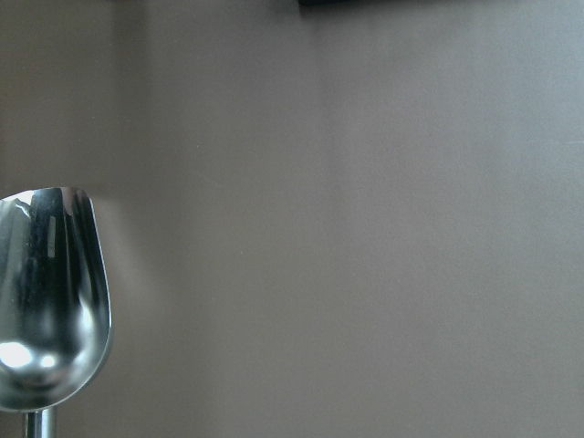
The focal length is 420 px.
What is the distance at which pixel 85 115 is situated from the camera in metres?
0.316

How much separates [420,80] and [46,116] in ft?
0.935

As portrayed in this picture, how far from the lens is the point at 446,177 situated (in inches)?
12.78

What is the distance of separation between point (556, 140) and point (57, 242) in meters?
0.382

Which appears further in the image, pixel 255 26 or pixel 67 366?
pixel 255 26

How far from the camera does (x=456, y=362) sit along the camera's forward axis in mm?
320

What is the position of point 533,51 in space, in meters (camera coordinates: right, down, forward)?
(0.189, -0.131, 0.330)

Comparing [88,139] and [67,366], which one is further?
[88,139]

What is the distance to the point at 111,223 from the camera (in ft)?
1.035

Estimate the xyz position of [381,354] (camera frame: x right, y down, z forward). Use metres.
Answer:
(0.067, 0.103, 0.318)

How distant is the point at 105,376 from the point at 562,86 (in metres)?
0.414

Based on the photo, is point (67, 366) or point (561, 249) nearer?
point (67, 366)

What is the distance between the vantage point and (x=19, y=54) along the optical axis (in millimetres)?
316

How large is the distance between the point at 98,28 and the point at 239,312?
0.240m

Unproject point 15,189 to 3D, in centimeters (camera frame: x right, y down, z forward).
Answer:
(-20.6, -2.1, 31.3)

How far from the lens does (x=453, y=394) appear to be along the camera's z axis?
1.046 feet

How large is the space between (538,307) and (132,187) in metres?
0.322

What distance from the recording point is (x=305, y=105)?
32.3 centimetres

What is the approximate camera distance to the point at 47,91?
1.036 ft

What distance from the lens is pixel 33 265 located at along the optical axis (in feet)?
0.962

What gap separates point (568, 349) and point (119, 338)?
1.118 ft
